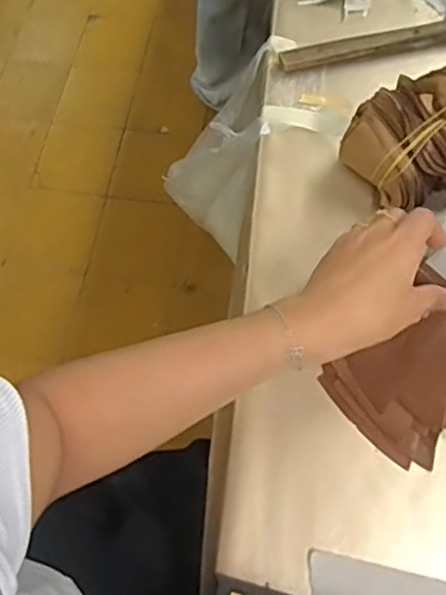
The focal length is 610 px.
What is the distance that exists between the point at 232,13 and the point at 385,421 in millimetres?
864

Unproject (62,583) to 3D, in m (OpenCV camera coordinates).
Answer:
(-0.114, 0.190, 0.460)

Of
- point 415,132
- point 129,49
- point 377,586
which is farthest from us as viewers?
point 129,49

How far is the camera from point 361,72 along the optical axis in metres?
0.629

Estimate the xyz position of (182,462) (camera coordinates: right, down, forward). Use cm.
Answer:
(-4.9, 16.6, 70.6)

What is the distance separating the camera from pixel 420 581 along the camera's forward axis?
47.4cm

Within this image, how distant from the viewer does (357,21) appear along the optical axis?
2.146 feet

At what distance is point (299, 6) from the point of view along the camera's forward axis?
671 millimetres

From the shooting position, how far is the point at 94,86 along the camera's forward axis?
151.4 cm

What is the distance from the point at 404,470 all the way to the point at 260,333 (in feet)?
0.521

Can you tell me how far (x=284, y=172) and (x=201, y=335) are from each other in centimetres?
23.3

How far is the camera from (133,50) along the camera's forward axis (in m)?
1.552

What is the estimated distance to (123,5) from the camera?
159.4 centimetres

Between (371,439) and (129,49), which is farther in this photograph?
(129,49)

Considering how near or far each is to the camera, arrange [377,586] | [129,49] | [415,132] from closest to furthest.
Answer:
[377,586], [415,132], [129,49]

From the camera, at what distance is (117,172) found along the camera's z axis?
143.6cm

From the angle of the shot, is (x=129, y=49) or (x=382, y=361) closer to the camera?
(x=382, y=361)

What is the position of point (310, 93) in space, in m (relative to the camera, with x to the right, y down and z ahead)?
(0.089, -0.211, 0.618)

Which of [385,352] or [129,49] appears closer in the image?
[385,352]

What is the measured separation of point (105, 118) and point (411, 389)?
1.183 m

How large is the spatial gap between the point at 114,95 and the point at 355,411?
4.011ft

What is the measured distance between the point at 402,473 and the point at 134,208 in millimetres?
1017

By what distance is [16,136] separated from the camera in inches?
57.28
